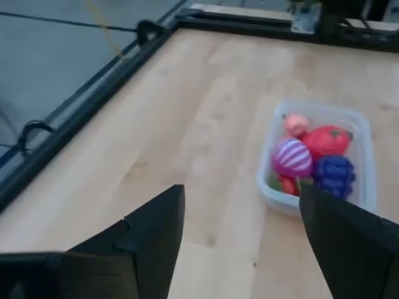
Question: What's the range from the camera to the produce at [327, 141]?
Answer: 33.0 cm

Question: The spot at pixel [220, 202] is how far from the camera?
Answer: 33.0 cm

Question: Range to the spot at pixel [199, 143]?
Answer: 40.4 cm

